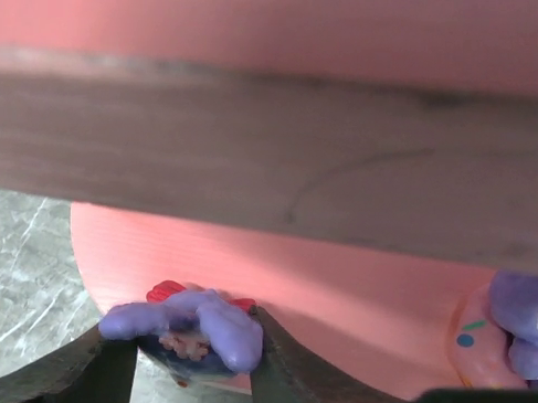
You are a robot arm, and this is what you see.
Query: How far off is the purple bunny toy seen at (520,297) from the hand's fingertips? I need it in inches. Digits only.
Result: 4.1
